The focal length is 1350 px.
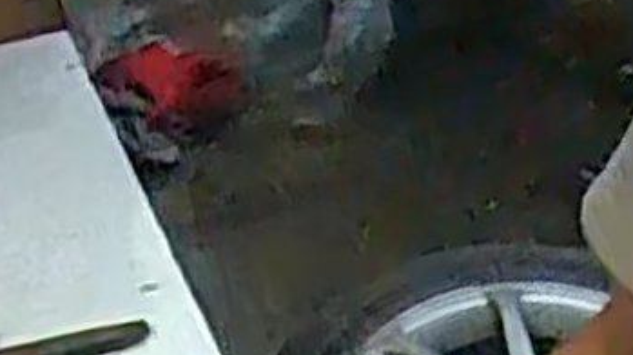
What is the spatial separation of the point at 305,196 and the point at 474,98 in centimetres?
31.3

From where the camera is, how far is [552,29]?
2.088m

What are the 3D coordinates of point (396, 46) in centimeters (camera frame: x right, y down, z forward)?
(12.3, -20.2, 208.5)

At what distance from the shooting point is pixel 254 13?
2.028m

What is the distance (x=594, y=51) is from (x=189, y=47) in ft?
2.032

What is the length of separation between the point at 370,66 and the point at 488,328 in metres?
0.805

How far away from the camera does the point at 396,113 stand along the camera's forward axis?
214.4 cm

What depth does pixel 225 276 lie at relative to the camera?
2.181 m

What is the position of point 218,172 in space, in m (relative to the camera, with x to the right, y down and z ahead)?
(-0.153, -0.007, 2.131)

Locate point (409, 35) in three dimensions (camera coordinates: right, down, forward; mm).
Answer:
(144, -222, 2110)

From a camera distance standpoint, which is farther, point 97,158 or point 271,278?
point 271,278

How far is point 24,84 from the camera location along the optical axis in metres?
1.198

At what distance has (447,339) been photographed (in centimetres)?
134.0

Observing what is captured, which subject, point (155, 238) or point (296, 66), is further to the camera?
point (296, 66)

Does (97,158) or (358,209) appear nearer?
(97,158)

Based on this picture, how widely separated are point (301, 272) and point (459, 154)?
323 millimetres

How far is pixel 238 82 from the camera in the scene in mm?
2065

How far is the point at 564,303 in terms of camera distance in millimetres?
1395

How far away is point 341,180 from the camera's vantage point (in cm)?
217.7

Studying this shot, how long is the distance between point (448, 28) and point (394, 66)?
0.105 meters

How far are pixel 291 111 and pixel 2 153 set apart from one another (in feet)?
3.124
